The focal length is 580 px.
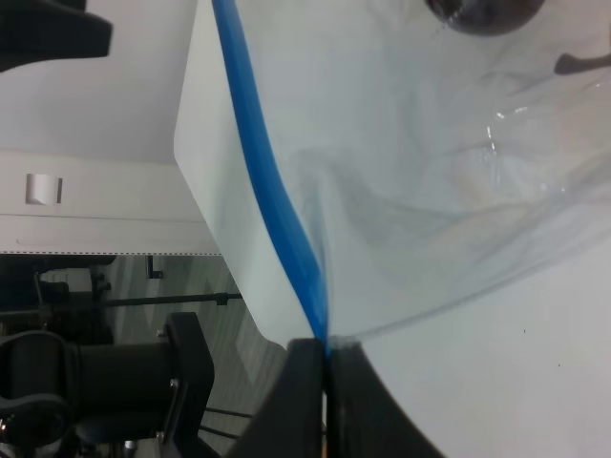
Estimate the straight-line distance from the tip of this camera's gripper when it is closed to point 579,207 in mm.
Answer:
169

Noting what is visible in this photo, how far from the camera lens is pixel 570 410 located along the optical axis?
0.245 metres

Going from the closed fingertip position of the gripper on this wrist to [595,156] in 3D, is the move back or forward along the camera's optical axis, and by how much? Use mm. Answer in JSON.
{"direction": "forward", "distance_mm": 117}

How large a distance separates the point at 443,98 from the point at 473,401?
160mm

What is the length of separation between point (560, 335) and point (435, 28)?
17.7 cm

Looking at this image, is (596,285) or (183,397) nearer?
(596,285)

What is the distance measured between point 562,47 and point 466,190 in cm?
8.3

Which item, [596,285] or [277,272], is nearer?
[596,285]

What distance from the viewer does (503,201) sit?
11.10 inches

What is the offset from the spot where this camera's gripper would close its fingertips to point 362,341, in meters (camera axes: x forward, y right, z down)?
(0.254, 0.033, 0.042)

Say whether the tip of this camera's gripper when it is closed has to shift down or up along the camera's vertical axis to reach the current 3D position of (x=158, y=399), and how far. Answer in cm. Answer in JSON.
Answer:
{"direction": "down", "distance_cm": 13.3}

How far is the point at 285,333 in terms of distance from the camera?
1.576 ft

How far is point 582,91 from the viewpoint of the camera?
242 mm

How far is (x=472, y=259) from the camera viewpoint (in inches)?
11.71

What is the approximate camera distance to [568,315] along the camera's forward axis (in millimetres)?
246

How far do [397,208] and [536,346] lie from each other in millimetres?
122

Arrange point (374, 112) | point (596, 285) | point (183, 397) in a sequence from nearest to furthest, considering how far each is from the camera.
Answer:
1. point (596, 285)
2. point (374, 112)
3. point (183, 397)

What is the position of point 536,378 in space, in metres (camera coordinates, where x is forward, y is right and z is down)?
(0.260, 0.101, 0.066)

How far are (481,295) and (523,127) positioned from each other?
0.083 meters

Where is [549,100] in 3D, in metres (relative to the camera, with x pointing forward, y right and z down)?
(0.260, 0.107, -0.057)

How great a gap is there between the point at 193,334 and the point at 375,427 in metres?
0.522

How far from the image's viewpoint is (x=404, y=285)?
0.341m

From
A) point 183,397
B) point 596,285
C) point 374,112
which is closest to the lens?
point 596,285

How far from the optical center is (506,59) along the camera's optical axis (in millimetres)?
283

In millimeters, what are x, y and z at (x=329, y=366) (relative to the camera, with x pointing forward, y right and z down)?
(102, 4, 24)

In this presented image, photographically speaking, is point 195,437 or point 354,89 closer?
point 354,89

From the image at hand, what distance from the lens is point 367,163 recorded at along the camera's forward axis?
381mm
